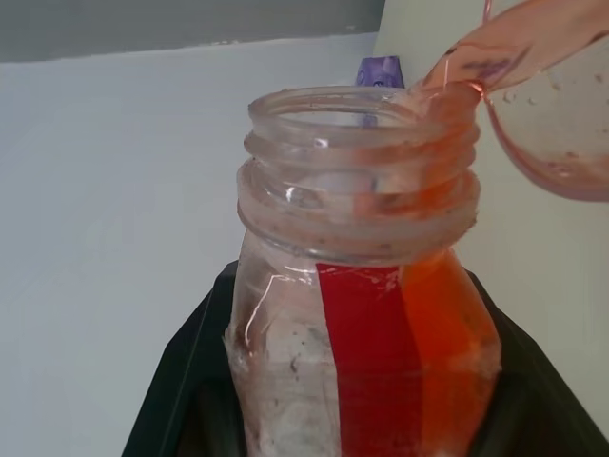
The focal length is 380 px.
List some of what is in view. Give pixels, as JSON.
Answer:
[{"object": "bottle", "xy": [362, 287]}]

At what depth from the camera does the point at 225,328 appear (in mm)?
69

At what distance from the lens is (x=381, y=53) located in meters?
0.712

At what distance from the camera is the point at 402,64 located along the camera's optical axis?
0.604 meters

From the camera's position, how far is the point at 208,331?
6.8 cm

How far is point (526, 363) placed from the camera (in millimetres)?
68

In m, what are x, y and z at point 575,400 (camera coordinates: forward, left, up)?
(0.065, -0.047, -0.030)

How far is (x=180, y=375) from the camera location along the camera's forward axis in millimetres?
62

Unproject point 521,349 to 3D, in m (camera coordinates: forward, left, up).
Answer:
(0.070, -0.041, -0.023)

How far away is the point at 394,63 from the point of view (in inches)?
23.73

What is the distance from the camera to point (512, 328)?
2.96 inches
